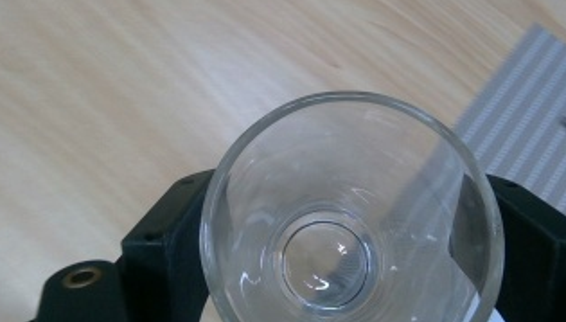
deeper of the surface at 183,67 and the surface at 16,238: The surface at 183,67
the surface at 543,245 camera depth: 68 millimeters
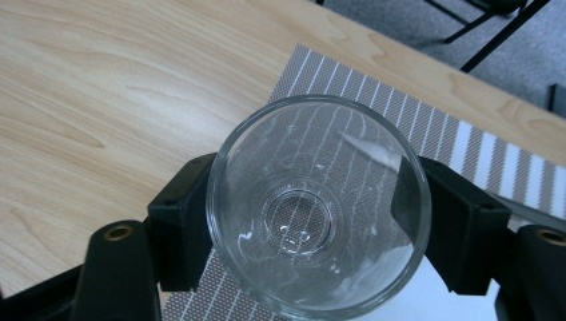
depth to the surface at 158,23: 229 millimeters
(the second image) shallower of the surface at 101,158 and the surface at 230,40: The surface at 101,158
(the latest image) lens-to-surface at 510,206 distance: 220 millimeters
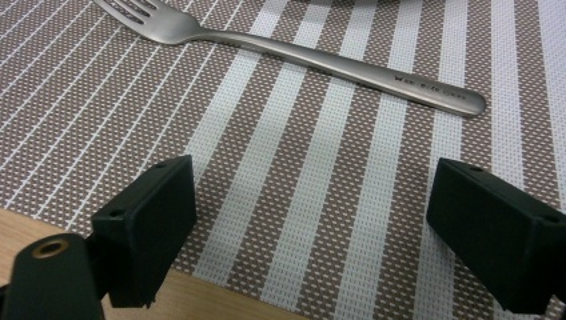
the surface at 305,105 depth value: 122 millimeters
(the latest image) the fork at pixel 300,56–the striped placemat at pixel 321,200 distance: 66 millimeters
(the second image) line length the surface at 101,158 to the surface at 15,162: 52 millimeters
